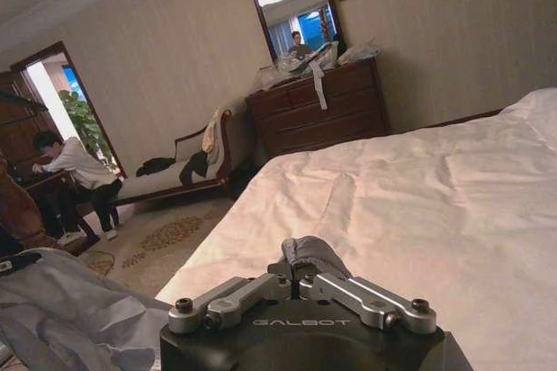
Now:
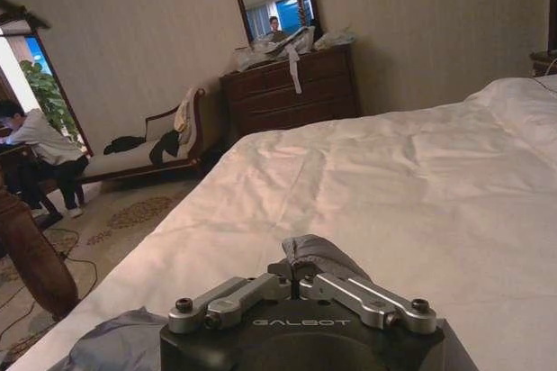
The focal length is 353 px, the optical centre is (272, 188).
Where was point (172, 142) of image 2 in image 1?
[201, 163]
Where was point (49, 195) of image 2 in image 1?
[86, 218]
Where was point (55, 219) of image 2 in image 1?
[92, 241]
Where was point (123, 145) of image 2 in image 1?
[154, 167]
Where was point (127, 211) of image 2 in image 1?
[159, 232]
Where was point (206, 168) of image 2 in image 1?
[235, 187]
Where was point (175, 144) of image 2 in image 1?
[203, 164]
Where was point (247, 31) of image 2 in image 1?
[270, 48]
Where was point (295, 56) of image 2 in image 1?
[319, 72]
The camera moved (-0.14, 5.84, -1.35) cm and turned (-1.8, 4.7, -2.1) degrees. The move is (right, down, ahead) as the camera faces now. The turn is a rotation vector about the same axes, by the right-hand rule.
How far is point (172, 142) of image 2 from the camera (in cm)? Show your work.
Same point in image 1: (201, 163)
Lens distortion: small
Corrected for the turn = (201, 163) rotated by (1.8, -4.7, 2.1) degrees = (171, 148)
Shift in y = 148 - 142 = 6 px, too small to triangulate
Depth ≈ 339.1 cm
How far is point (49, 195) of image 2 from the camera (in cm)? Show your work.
Same point in image 1: (86, 218)
Lens distortion: small
Corrected for the turn = (86, 218) rotated by (1.8, -4.7, 2.1) degrees = (47, 200)
Shift in y = 200 - 195 = 5 px, too small to triangulate
Depth ≈ 408.0 cm
